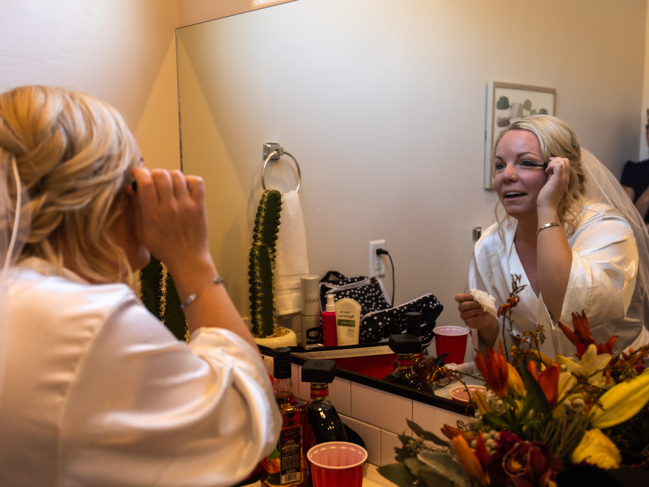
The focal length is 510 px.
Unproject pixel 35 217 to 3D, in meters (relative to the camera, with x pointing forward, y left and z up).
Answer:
(0.60, 0.34, 0.03)

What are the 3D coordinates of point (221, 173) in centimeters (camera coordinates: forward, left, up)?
(145, 29, 20)

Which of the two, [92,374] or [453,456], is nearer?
[92,374]

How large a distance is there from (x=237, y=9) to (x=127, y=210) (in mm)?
964

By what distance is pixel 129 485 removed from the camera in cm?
56

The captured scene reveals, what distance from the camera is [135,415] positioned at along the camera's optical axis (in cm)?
54

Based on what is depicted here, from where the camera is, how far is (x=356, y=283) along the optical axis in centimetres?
121

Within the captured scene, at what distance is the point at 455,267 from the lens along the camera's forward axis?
3.29 feet

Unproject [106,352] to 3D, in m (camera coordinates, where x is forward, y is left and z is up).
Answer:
(0.53, 0.23, -0.11)

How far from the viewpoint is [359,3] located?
3.87 ft

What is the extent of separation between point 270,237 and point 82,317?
0.84m

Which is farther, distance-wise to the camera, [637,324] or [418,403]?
[418,403]

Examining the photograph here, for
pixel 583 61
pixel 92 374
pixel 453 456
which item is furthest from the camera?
pixel 583 61

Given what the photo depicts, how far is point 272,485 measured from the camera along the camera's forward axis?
1002 mm

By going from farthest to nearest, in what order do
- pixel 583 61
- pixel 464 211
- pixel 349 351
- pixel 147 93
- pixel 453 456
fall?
pixel 147 93 → pixel 349 351 → pixel 464 211 → pixel 583 61 → pixel 453 456

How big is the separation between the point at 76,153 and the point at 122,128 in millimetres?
79

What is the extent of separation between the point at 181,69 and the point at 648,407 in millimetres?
1379

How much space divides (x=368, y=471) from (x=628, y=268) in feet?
2.07

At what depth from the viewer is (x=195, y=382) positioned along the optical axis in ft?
1.91

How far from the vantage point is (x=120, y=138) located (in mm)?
655

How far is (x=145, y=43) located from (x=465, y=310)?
1.11 meters

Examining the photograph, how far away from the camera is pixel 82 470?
0.55m
